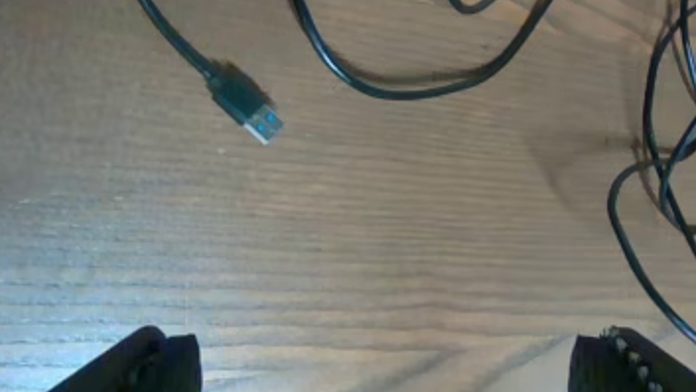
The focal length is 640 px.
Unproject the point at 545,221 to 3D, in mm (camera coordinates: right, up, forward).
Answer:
(116, -15, 371)

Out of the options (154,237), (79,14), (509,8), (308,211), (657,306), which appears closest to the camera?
(79,14)

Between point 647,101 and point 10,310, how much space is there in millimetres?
371

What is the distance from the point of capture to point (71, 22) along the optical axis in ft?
0.806

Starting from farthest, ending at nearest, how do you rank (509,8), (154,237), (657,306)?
(657,306) → (509,8) → (154,237)

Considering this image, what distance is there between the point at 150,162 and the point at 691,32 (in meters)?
0.372

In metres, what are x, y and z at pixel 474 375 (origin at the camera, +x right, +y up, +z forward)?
(0.070, -0.097, 0.356)

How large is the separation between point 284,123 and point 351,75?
0.038 m

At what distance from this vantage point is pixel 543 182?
369 mm

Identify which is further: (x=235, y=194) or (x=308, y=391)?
(x=308, y=391)

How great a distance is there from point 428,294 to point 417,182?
59 mm

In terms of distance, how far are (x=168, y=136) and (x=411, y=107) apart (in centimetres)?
12.0

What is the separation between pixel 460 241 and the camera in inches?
13.49

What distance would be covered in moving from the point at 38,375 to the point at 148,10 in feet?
0.478

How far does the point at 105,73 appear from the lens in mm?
253

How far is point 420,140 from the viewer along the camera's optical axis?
1.068 ft

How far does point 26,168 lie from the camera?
244mm

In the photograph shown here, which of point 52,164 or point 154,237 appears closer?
point 52,164

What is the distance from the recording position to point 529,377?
376mm

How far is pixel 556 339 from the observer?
0.384 m

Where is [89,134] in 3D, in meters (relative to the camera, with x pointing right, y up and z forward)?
(-0.099, 0.024, 0.253)

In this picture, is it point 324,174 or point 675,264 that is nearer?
point 324,174

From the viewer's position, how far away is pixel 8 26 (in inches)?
9.31
